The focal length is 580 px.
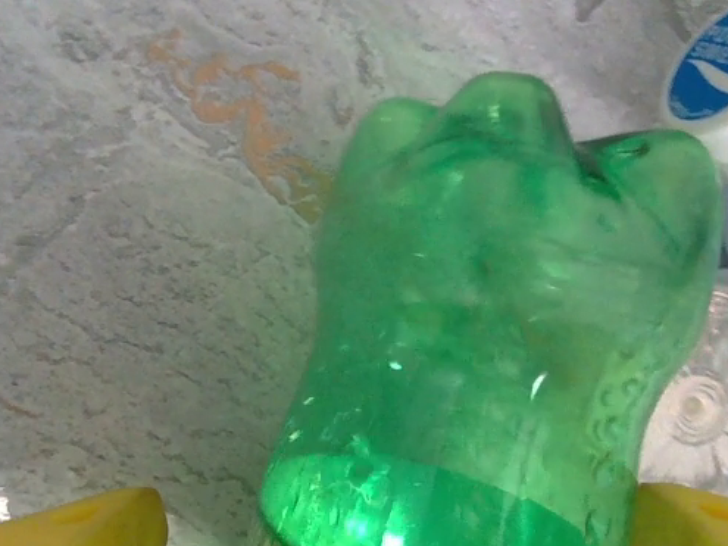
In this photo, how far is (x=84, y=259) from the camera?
0.347 feet

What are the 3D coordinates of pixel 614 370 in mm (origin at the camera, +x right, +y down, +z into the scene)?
(33, 13, 74)

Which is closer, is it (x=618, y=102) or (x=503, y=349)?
(x=503, y=349)

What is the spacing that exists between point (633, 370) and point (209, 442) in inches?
3.16

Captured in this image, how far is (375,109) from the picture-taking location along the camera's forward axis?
11.9 cm

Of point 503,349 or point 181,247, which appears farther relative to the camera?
point 181,247

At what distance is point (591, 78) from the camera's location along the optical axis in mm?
136

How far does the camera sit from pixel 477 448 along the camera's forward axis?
0.070 meters

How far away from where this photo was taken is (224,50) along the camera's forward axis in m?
0.111

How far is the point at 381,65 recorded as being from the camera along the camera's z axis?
12.0 cm

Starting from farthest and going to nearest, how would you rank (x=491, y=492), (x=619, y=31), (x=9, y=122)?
1. (x=619, y=31)
2. (x=9, y=122)
3. (x=491, y=492)

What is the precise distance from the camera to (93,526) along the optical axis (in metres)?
0.076

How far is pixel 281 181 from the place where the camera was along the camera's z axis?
0.380 feet

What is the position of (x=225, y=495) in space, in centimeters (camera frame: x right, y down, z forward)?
(-2.8, 4.5, 11.6)

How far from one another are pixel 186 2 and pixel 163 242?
0.044 metres

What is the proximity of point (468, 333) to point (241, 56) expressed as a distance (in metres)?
0.071
